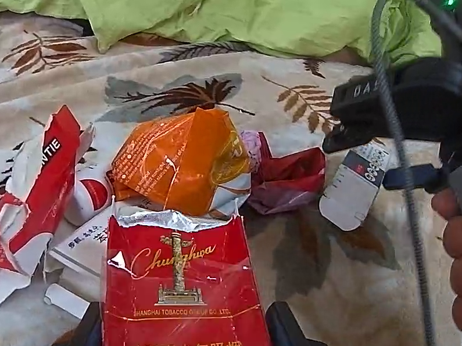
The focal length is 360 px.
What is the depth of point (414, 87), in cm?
13.0
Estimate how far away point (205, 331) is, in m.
0.10
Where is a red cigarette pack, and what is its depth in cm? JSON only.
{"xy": [179, 284], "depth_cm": 11.7}
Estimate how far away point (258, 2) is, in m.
0.50
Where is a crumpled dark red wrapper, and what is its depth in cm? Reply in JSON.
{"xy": [284, 180], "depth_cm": 22.5}
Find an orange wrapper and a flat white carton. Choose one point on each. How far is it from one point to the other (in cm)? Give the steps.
Orange wrapper: at (185, 168), depth ≈ 16.8 cm
Flat white carton: at (80, 249), depth ≈ 16.2 cm
Offset in the image plane ≈ 6.2 cm
Depth offset = 16.8 − 16.2 = 0.6 cm
Straight-line distance = √(offset in the image plane² + depth offset²) = √(6.2² + 0.6²) = 6.2 cm
